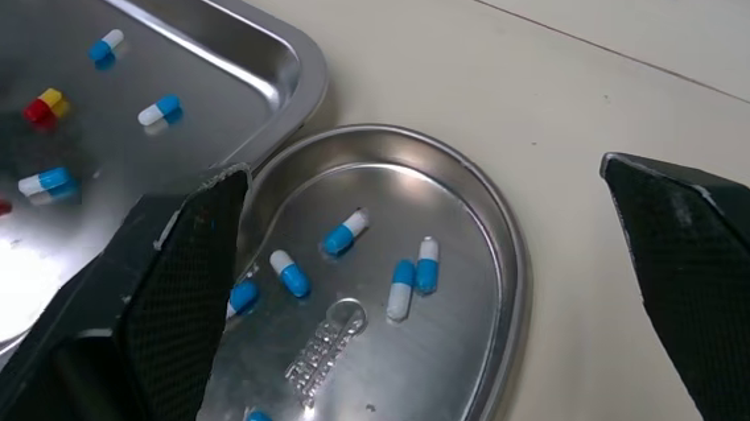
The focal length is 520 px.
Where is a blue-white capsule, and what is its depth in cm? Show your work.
Position in the image: (406, 272)
Endpoints: (395, 319), (407, 260)
Span in the image = √((407 − 395)² + (319 − 260)²) = 60 px
Actual span ≈ 2.2 cm
Depth = focal length × actual span ÷ span in the image = 520 × 2.2 ÷ 60 = 19.1 cm
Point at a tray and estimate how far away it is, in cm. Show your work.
Position in the image: (428, 371)
Endpoints: (258, 283), (522, 348)
Span in the image = √((522 − 258)² + (348 − 283)²) = 272 px
Actual span ≈ 9.5 cm
Depth = focal length × actual span ÷ span in the image = 520 × 9.5 ÷ 272 = 18.2 cm
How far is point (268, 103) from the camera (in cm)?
25.1
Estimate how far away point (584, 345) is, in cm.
17.0
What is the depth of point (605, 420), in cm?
15.5
